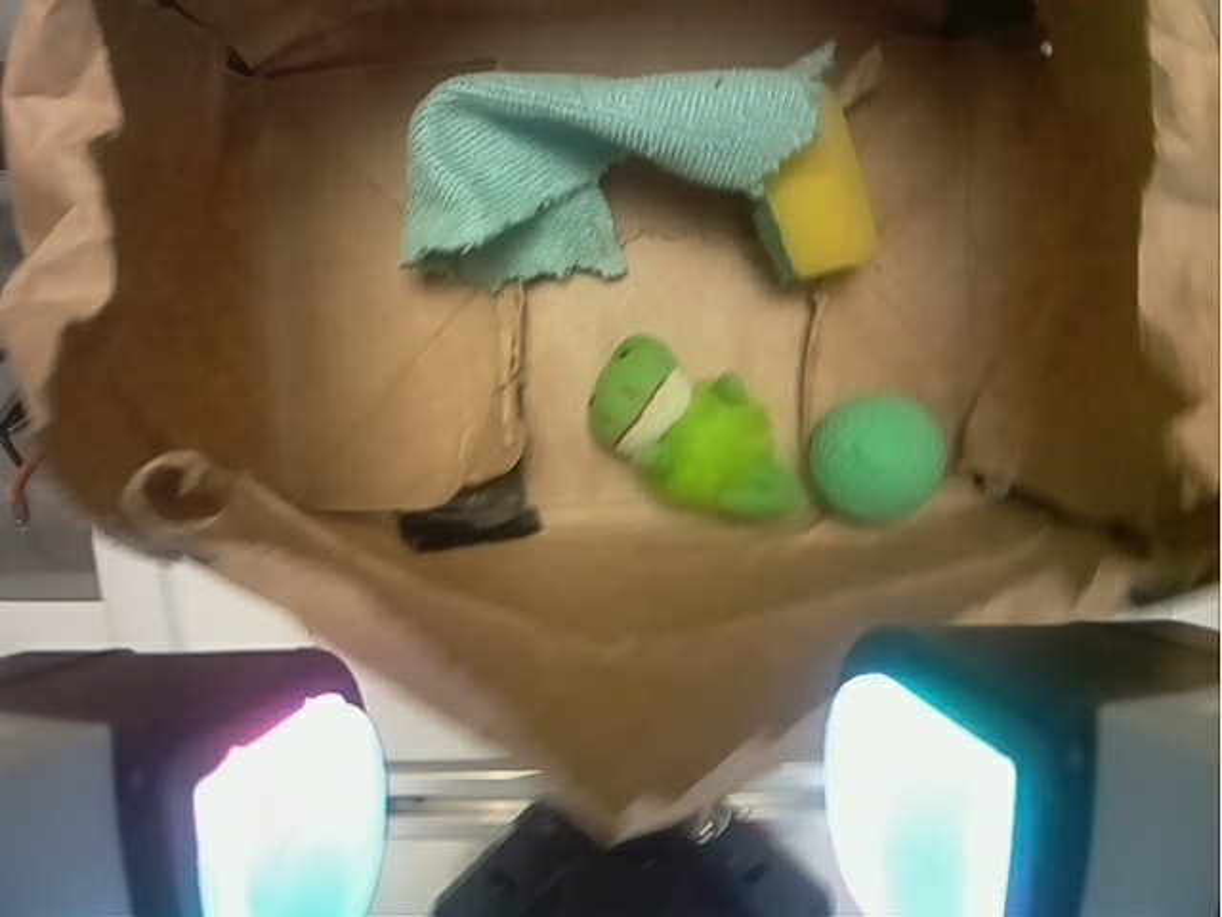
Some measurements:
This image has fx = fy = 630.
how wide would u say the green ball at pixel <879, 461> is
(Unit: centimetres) I'd estimate 4.4 centimetres.
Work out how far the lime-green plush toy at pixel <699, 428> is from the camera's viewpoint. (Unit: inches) Around 8.3 inches.
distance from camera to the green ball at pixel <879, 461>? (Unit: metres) Somewhere near 0.203 metres.
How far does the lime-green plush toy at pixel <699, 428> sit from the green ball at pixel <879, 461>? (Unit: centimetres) Somewhere around 5.9 centimetres.
